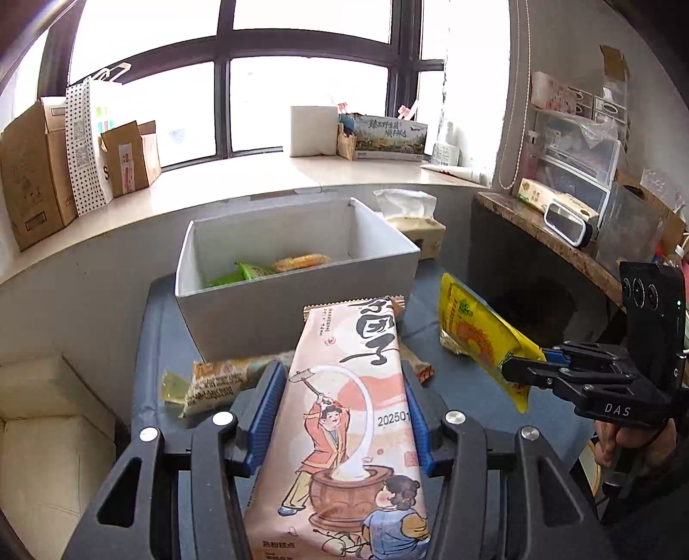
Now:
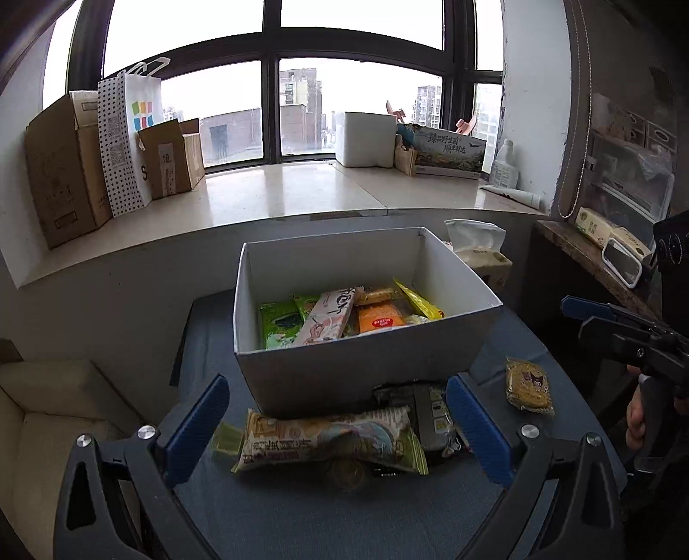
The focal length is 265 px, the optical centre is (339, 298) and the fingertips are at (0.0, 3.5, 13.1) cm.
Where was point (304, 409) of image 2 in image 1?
[241, 352]
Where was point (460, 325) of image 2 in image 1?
[378, 268]
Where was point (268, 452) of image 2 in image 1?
[206, 391]
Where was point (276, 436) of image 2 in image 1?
[213, 374]
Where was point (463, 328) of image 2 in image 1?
[382, 272]
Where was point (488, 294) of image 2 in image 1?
[407, 244]
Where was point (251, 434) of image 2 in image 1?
[194, 378]
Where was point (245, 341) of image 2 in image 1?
[187, 290]
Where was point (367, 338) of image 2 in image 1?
[290, 278]
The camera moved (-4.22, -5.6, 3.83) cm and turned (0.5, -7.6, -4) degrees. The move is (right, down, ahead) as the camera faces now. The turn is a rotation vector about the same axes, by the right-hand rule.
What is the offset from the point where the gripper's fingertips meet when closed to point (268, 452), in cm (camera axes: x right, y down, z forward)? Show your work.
In image 1: (206, 391)
Lens distortion: too large to triangulate
Estimated depth ≈ 20.9 cm
Right of the camera ≈ -6.6 cm
Down from the camera ≈ 14.2 cm
Offset = (right, down, depth) - fingertips = (-6.6, 14.2, 20.9) - (0.0, 3.5, 13.1) = (-6.6, 10.7, 7.8) cm
Between the fingers? no
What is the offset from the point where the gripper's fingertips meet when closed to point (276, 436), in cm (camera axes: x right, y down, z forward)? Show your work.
In image 1: (213, 374)
Lens distortion: too large to triangulate
Estimated depth ≈ 21.6 cm
Right of the camera ≈ -5.8 cm
Down from the camera ≈ 12.7 cm
Offset = (right, down, depth) - fingertips = (-5.8, 12.7, 21.6) - (0.0, 3.5, 13.1) = (-5.8, 9.2, 8.5) cm
Between the fingers? no
